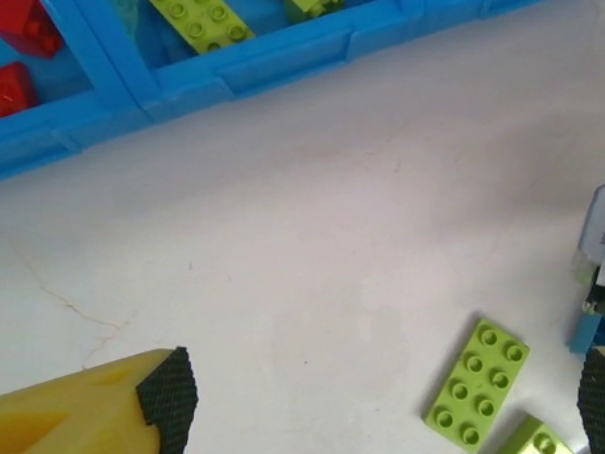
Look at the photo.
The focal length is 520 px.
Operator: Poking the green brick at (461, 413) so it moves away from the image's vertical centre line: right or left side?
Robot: Left
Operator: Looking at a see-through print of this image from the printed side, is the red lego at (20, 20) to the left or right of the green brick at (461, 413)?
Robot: Left
